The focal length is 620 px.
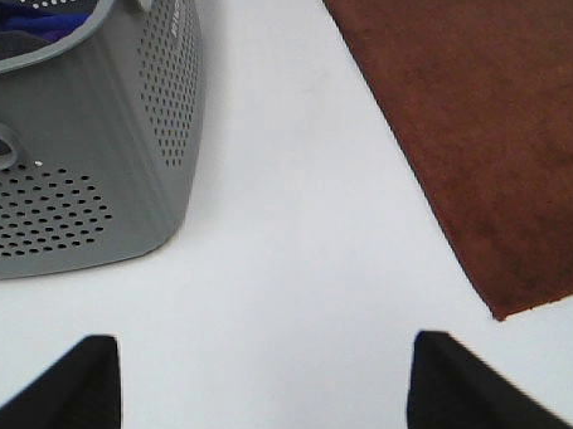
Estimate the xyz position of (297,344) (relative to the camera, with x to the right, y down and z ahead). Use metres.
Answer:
(0.007, 0.084, 0.402)

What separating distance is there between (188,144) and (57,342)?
181 millimetres

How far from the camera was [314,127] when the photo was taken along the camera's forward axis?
53.2 cm

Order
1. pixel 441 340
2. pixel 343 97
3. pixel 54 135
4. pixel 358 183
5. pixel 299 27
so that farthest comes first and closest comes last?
pixel 299 27 > pixel 343 97 > pixel 358 183 > pixel 54 135 > pixel 441 340

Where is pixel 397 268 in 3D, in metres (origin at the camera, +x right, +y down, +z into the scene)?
(0.076, 0.037, 0.429)

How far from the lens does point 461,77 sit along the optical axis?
0.545 m

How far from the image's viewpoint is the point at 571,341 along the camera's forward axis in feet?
1.245

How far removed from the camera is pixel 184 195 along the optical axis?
481 millimetres

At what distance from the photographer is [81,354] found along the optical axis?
104 mm

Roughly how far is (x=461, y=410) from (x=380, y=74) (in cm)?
49.6

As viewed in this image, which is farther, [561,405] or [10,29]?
[10,29]

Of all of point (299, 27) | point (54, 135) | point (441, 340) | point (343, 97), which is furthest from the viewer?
point (299, 27)

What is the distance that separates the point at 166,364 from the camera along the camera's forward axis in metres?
0.405

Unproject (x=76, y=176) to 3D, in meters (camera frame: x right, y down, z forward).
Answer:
(-0.130, -0.023, 0.381)

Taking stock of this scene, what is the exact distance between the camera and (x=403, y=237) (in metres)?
0.446

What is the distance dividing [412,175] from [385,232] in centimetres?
6.0

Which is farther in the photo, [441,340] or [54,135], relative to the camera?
[54,135]

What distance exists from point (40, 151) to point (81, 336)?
139mm

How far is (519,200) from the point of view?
0.451 metres

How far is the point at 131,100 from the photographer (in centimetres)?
37.3

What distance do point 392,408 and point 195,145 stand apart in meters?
0.270

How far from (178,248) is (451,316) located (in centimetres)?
20.2

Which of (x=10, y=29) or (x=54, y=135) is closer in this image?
(x=54, y=135)
